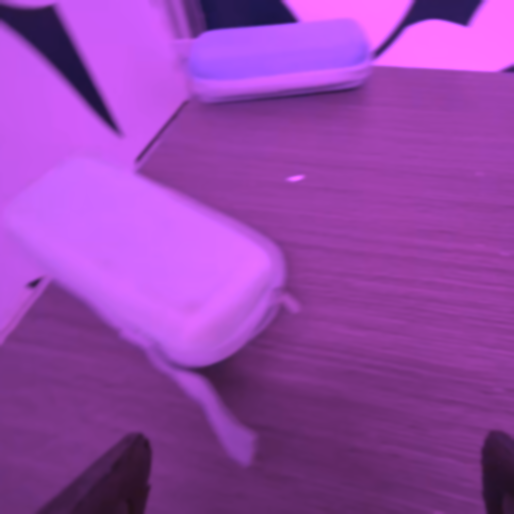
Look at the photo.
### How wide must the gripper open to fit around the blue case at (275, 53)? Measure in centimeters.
Best guess: 6.6 centimeters.

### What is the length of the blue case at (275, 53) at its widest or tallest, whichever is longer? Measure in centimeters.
That's around 17.5 centimeters.

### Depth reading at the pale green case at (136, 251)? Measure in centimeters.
I'd say 17.7 centimeters.

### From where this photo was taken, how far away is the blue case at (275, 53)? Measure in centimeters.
Around 31.9 centimeters.

